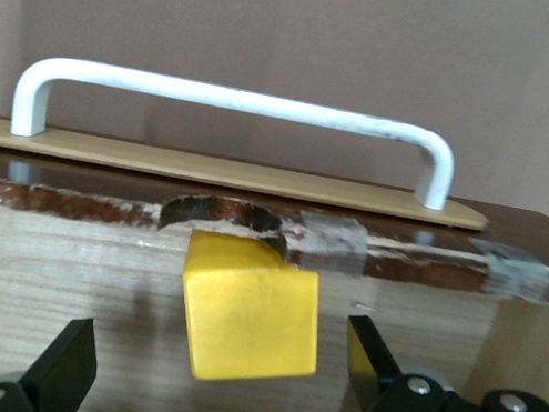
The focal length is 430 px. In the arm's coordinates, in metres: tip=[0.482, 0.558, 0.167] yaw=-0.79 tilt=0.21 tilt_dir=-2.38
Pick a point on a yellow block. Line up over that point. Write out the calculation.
Yellow block: pixel (250, 302)
Where the gripper would land: (222, 324)
Gap right in the image ≈ 0.011 m
Gap up in the image ≈ 0.018 m
Image right, in the arm's axes = (cos(yaw), sin(yaw)) = (cos(-0.79), sin(-0.79)) = (0.704, -0.710)
Image up, in the arm's axes = (-sin(yaw), cos(yaw)) = (0.710, 0.704)
Move = gap right × image right + gap up × image up = 0.011 × (0.704, -0.710) + 0.018 × (0.710, 0.704) = (0.021, 0.005) m
Target = tip + move = (0.482, 0.558) + (0.021, 0.005) = (0.503, 0.563) m
Distance to move = √(0.021² + 0.005²) = 0.022 m
Lined up to begin with (within 0.02 m)? 0.022 ≥ 0.02, so no
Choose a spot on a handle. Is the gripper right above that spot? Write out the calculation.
Handle: pixel (32, 89)
Where the gripper would land: (222, 324)
Gap right in the image ≈ -0.065 m
Gap up in the image ≈ 0.088 m
Image right, in the arm's axes = (cos(yaw), sin(yaw)) = (cos(-0.79), sin(-0.79)) = (0.704, -0.710)
Image up, in the arm's axes = (-sin(yaw), cos(yaw)) = (0.710, 0.704)
Move = gap right × image right + gap up × image up = -0.065 × (0.704, -0.710) + 0.088 × (0.710, 0.704) = (0.017, 0.108) m
Target = tip + move = (0.482, 0.558) + (0.017, 0.108) = (0.499, 0.666) m
Distance to move = √(0.017² + 0.108²) = 0.109 m
Lined up (within 0.02 m)? 0.109 ≥ 0.02, so no
